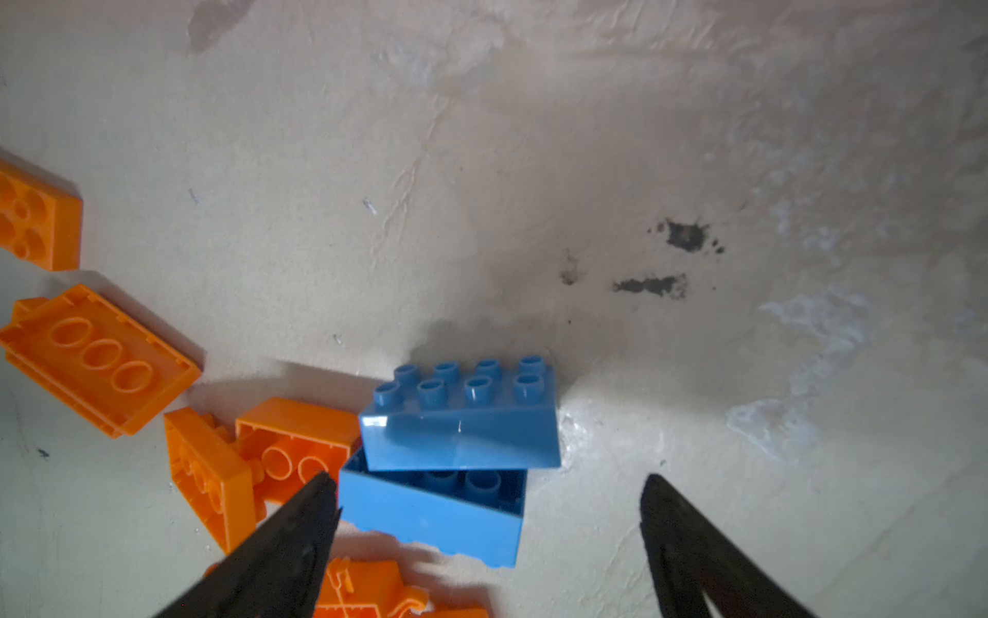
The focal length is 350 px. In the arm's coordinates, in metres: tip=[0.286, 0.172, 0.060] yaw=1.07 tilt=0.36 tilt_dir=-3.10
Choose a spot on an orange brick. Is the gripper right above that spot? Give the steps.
Orange brick: at (104, 353)
Spot straight below the gripper: (493, 470)
Offset right in the picture ≈ -0.170 m
Offset up in the picture ≈ 0.022 m
Picture right, in the arm's axes = (cos(yaw), sin(yaw)) = (cos(1.07), sin(1.07)) = (0.480, 0.877)
Picture up, in the arm's axes = (-sin(yaw), cos(yaw)) = (-0.877, 0.480)
Move = offset right × picture right + offset up × picture up = -0.170 × (0.480, 0.877) + 0.022 × (-0.877, 0.480) = (-0.101, -0.139) m
Target = tip + move = (0.286, 0.172) + (-0.101, -0.139) = (0.185, 0.033) m
Length of the move = √((-0.101)² + (-0.139)²) = 0.172 m
Lined up (within 0.02 m)? 0.172 ≥ 0.02, so no
